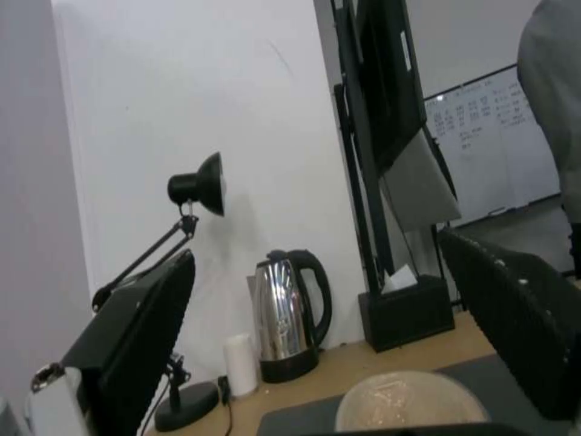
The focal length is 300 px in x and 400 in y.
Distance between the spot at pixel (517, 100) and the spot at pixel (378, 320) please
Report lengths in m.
roughly 2.605 meters
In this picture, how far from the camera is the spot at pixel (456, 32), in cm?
Close to 275.6 centimeters.
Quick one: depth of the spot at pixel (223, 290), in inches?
I'd say 34.4 inches.
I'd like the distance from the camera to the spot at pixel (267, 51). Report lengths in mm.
Close to 877 millimeters.
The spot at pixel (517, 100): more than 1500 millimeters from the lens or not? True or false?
true
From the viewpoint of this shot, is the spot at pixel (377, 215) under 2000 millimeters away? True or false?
true
